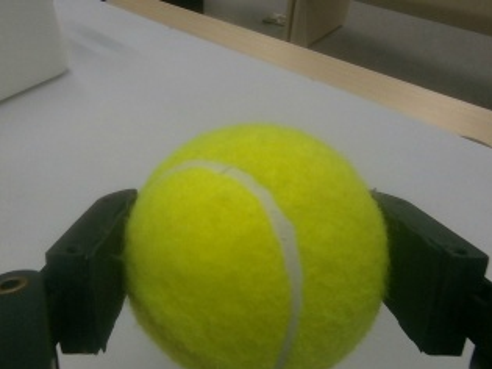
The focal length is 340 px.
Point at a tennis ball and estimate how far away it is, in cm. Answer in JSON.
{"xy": [256, 260], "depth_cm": 6.6}
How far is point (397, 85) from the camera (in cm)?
36.9
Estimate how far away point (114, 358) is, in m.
0.166
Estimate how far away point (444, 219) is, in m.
0.223
